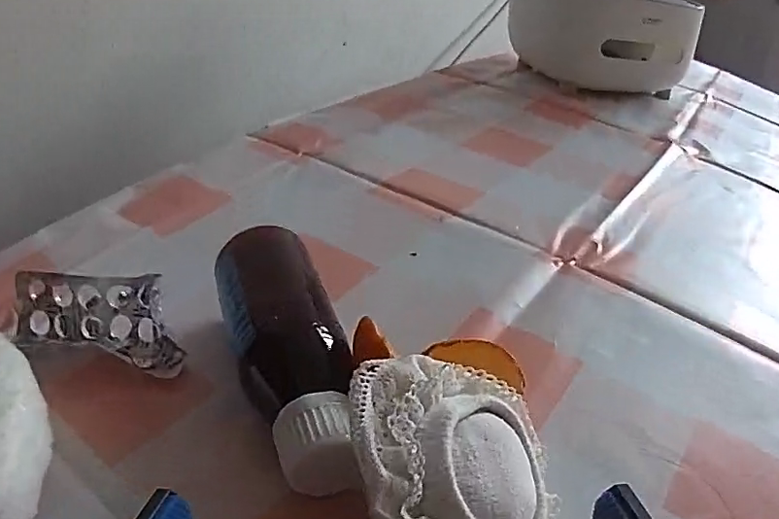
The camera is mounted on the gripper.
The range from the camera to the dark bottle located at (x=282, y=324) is 21 cm.
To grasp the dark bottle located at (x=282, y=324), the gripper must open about 4 cm.
